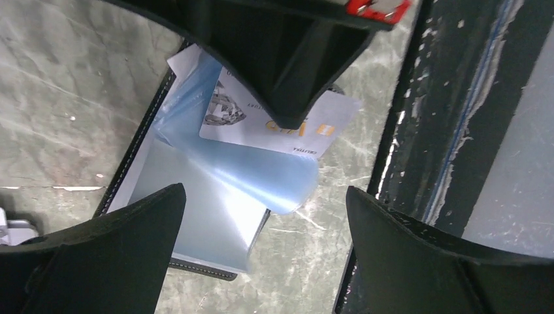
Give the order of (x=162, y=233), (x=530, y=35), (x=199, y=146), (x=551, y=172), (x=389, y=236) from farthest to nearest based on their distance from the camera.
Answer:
(x=551, y=172) > (x=530, y=35) > (x=199, y=146) > (x=162, y=233) > (x=389, y=236)

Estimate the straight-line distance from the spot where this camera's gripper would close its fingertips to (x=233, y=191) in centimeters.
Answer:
4.9

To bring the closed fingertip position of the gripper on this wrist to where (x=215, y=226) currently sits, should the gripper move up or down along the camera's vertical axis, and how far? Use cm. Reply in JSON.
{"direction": "down", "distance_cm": 3.1}

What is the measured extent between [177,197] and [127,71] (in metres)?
0.077

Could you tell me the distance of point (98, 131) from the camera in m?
0.161

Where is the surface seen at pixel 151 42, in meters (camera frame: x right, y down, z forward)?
(-0.068, -0.063, 0.153)

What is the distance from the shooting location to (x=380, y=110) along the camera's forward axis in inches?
8.28

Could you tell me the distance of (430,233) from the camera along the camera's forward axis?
0.086m

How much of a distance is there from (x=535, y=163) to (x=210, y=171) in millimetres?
318

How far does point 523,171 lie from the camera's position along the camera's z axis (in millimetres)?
279

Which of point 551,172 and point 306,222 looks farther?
point 551,172

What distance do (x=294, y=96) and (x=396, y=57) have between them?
0.333ft

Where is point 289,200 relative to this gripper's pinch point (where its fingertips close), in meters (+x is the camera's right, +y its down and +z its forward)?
(0.015, 0.010, 0.039)

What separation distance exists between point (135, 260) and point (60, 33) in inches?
4.82

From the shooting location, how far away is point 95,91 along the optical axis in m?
0.153

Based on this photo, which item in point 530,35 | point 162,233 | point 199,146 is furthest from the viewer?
point 530,35

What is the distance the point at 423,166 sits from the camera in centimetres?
24.1

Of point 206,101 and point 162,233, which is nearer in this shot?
point 162,233

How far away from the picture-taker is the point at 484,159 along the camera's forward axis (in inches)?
10.03

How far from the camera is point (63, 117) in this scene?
0.153 meters

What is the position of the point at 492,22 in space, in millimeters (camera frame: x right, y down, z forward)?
(160, -101, 206)

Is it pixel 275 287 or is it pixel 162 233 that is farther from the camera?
pixel 275 287

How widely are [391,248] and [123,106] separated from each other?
15.4cm

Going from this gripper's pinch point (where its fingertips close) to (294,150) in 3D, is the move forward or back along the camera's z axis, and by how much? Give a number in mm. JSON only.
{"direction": "forward", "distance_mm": 41}

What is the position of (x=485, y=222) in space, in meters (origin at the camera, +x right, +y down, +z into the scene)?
(0.219, 0.066, 0.292)

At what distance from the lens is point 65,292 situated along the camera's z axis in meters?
0.065

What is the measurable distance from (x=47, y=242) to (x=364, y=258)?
0.108m
